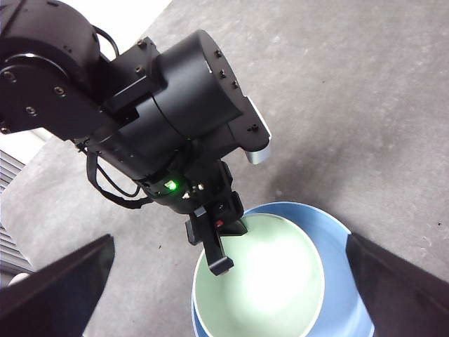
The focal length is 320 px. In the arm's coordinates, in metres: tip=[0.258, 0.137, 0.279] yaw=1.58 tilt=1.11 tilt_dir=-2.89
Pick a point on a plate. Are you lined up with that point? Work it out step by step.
Plate: at (344, 274)
Where the gripper would land if it went straight down: below the image
Gap right in the image ≈ 0.014 m
Gap up in the image ≈ 0.070 m
Image right, in the arm's axes = (cos(yaw), sin(yaw)) = (cos(1.58), sin(1.58)) = (-0.009, 1.000)
Image up, in the arm's axes = (-sin(yaw), cos(yaw)) = (-1.000, -0.009)
Move = gap right · image right + gap up · image up = 0.014 · (-0.009, 1.000) + 0.070 · (-1.000, -0.009) = (-0.070, 0.013) m
New position = tip + move = (0.258, 0.137) + (-0.070, 0.013) = (0.188, 0.150) m
Distance to move = √((-0.070)² + 0.013²) = 0.071 m
Lined up (within 0.02 m)? 0.071 ≥ 0.02, so no
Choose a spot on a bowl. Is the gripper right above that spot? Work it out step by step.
Bowl: at (263, 288)
Where the gripper would land if it went straight down: below the image
Gap right in the image ≈ -0.070 m
Gap up in the image ≈ 0.062 m
Image right, in the arm's axes = (cos(yaw), sin(yaw)) = (cos(1.58), sin(1.58)) = (-0.009, 1.000)
Image up, in the arm's axes = (-sin(yaw), cos(yaw)) = (-1.000, -0.009)
Move = gap right · image right + gap up · image up = -0.070 · (-0.009, 1.000) + 0.062 · (-1.000, -0.009) = (-0.061, -0.071) m
New position = tip + move = (0.258, 0.137) + (-0.061, -0.071) = (0.197, 0.066) m
Distance to move = √((-0.061)² + (-0.071)²) = 0.094 m
Lined up (within 0.02 m)? 0.094 ≥ 0.02, so no
